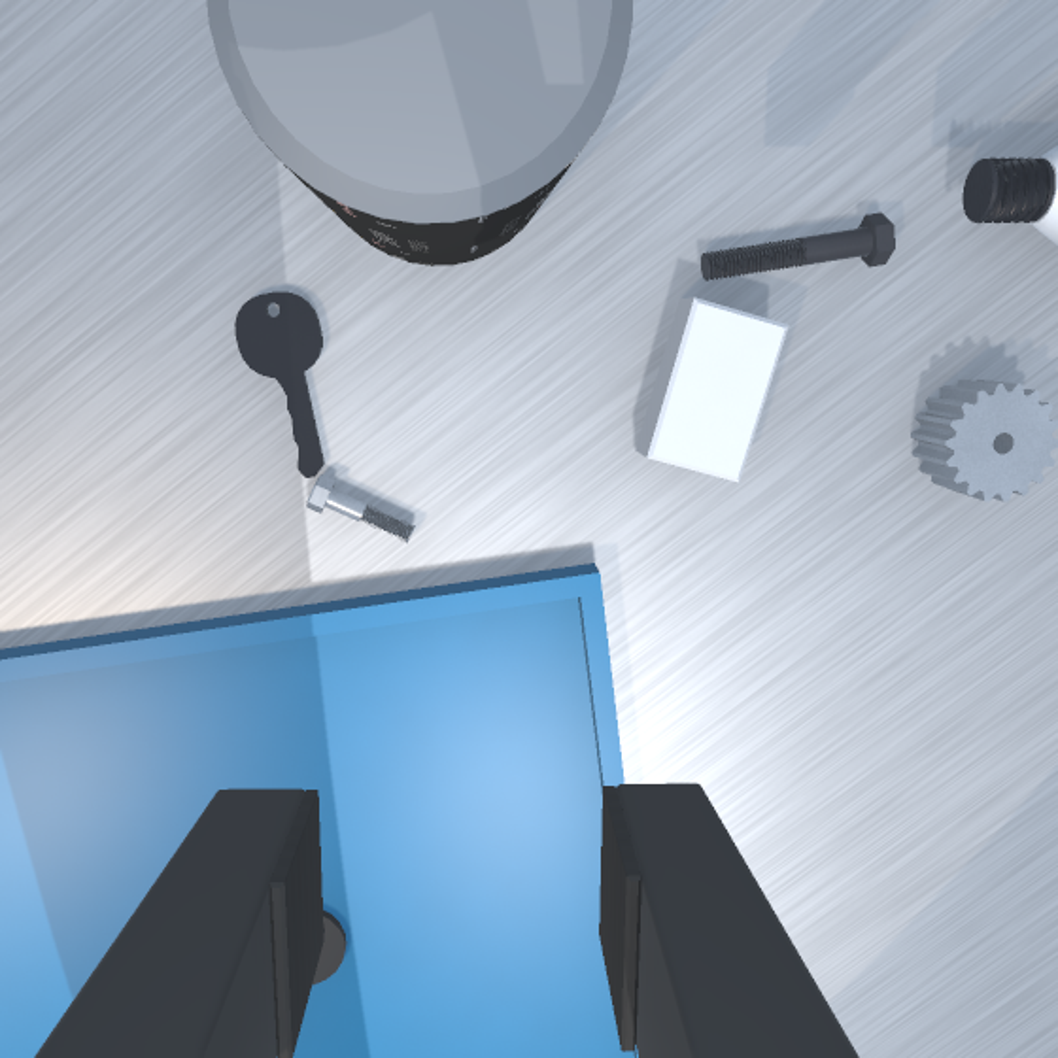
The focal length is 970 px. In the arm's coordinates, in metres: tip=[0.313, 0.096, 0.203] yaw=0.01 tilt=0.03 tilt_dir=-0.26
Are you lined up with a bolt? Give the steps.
Bolt: pixel (354, 509)
Going straight down, the gripper lands at: (455, 520)
Gap right in the image: about -0.029 m
Gap up in the image: about 0.005 m
Image right, in the arm's axes = (cos(yaw), sin(yaw)) = (cos(0.01), sin(0.01)) = (1.000, 0.010)
Image up, in the arm's axes = (-sin(yaw), cos(yaw)) = (-0.010, 1.000)
Move = gap right * image right + gap up * image up = -0.029 * (1.000, 0.010) + 0.005 * (-0.010, 1.000) = (-0.029, 0.005) m
Target = tip + move = (0.313, 0.096) + (-0.029, 0.005) = (0.284, 0.101) m
Distance to move = sqrt((-0.029)^2 + 0.005^2) = 0.029 m
Lined up (within 0.02 m)? 0.029 >= 0.02, so no
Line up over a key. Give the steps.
Key: pixel (286, 361)
Going straight down, the gripper lands at: (455, 520)
Gap right in the image: about -0.047 m
Gap up in the image: about 0.047 m
Image right, in the arm's axes = (cos(yaw), sin(yaw)) = (cos(0.01), sin(0.01)) = (1.000, 0.010)
Image up, in the arm's axes = (-sin(yaw), cos(yaw)) = (-0.010, 1.000)
Move = gap right * image right + gap up * image up = -0.047 * (1.000, 0.010) + 0.047 * (-0.010, 1.000) = (-0.047, 0.047) m
Target = tip + move = (0.313, 0.096) + (-0.047, 0.047) = (0.266, 0.143) m
Distance to move = sqrt((-0.047)^2 + 0.047^2) = 0.066 m
Lined up before moving (within 0.02 m)? 0.066 >= 0.02, so no
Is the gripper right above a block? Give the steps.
Block: pixel (711, 388)
Going straight down, the gripper lands at: (455, 520)
Gap right in the image: about 0.070 m
Gap up in the image: about 0.041 m
Image right, in the arm's axes = (cos(yaw), sin(yaw)) = (cos(0.01), sin(0.01)) = (1.000, 0.010)
Image up, in the arm's axes = (-sin(yaw), cos(yaw)) = (-0.010, 1.000)
Move = gap right * image right + gap up * image up = 0.070 * (1.000, 0.010) + 0.041 * (-0.010, 1.000) = (0.070, 0.042) m
Target = tip + move = (0.313, 0.096) + (0.070, 0.042) = (0.383, 0.138) m
Distance to move = sqrt(0.070^2 + 0.042^2) = 0.082 m
Lined up (within 0.02 m)? 0.082 >= 0.02, so no
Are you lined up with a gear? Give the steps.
Gear: pixel (985, 439)
Going straight down, the gripper lands at: (455, 520)
Gap right in the image: about 0.149 m
Gap up in the image: about 0.027 m
Image right, in the arm's axes = (cos(yaw), sin(yaw)) = (cos(0.01), sin(0.01)) = (1.000, 0.010)
Image up, in the arm's axes = (-sin(yaw), cos(yaw)) = (-0.010, 1.000)
Move = gap right * image right + gap up * image up = 0.149 * (1.000, 0.010) + 0.027 * (-0.010, 1.000) = (0.149, 0.028) m
Target = tip + move = (0.313, 0.096) + (0.149, 0.028) = (0.462, 0.124) m
Distance to move = sqrt(0.149^2 + 0.028^2) = 0.152 m
Lined up (within 0.02 m)? 0.152 >= 0.02, so no
